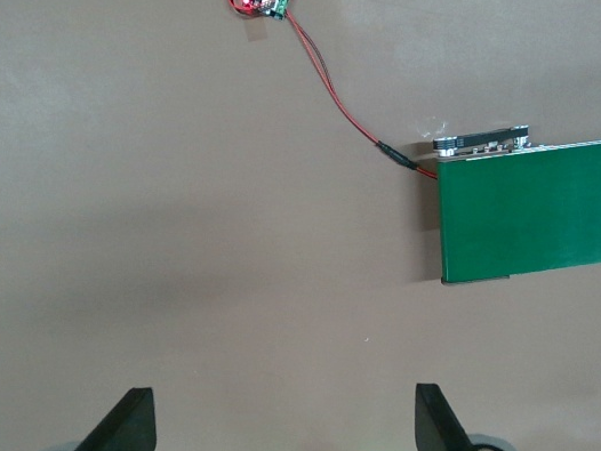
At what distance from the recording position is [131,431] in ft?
0.435

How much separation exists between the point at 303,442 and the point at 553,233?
468 millimetres

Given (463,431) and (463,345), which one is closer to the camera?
(463,431)

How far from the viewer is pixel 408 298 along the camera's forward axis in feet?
2.020

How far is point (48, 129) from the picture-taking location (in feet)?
1.814

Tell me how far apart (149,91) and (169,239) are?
0.187 metres

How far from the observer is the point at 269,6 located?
51.2 centimetres

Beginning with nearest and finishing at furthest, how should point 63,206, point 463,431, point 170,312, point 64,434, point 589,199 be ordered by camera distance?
point 463,431, point 589,199, point 63,206, point 170,312, point 64,434

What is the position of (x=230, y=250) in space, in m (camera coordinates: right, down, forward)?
(-0.093, 0.034, 0.596)

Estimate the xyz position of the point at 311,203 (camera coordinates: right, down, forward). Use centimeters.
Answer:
(1.5, -2.8, 58.1)

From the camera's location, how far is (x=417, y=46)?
1.746ft

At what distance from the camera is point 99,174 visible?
0.567 m

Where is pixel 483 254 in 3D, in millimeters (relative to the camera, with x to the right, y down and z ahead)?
(221, 34, 526)

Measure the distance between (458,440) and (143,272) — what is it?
0.550 m

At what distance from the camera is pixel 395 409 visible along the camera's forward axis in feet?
2.173

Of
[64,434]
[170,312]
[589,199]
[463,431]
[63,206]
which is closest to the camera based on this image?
[463,431]

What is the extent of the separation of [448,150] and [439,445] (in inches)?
16.91

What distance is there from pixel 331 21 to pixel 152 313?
1.466 ft

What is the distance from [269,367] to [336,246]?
0.206m

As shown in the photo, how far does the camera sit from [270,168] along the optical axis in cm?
56.8

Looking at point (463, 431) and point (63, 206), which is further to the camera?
point (63, 206)

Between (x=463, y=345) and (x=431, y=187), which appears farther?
(x=463, y=345)

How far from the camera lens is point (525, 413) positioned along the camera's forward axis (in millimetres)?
668
